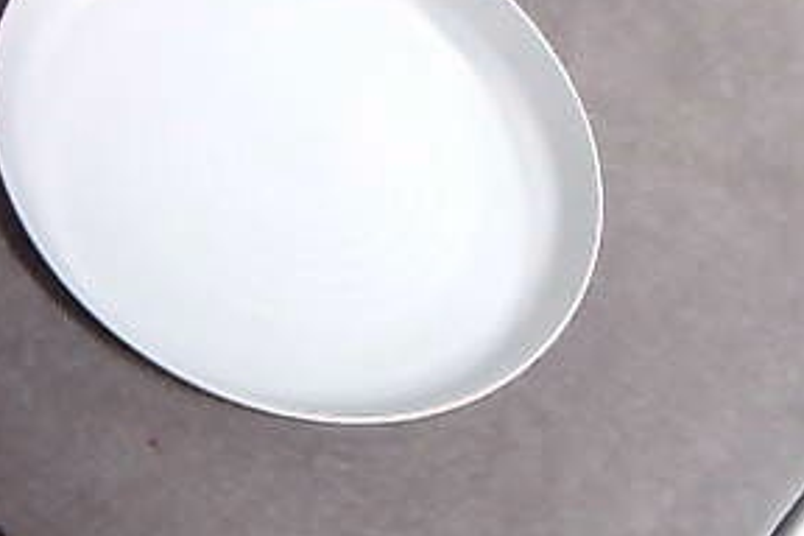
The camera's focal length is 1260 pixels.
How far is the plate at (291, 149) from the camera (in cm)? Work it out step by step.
True size ~ 18.7 cm
Edges: (7, 6), (581, 293)
Size in pixels = sqrt((581 - 7)**2 + (293 - 6)**2) = 642 px
Depth = focal length * true size / size in pixels = 1260 * 18.7 / 642 = 36.7 cm
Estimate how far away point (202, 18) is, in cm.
39.7
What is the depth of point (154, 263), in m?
0.36
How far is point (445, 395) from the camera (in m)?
0.37
